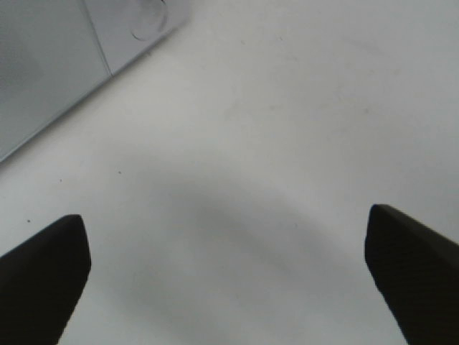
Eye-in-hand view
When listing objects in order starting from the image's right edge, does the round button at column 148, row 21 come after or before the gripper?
after
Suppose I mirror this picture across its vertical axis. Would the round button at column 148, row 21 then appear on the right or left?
right
